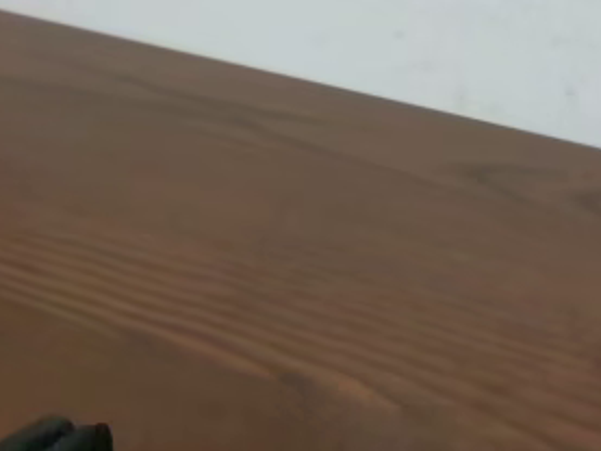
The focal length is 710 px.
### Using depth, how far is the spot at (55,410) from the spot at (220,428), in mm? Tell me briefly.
Just about 69 mm.

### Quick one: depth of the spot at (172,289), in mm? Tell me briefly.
Somewhere near 389 mm.

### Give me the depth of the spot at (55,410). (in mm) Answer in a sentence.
It's 317 mm away.

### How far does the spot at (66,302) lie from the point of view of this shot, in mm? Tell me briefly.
374 mm.

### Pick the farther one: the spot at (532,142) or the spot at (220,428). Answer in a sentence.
The more distant is the spot at (532,142).

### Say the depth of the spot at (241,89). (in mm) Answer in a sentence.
It's roughly 610 mm from the lens.

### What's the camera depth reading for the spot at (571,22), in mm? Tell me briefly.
Looks like 538 mm.

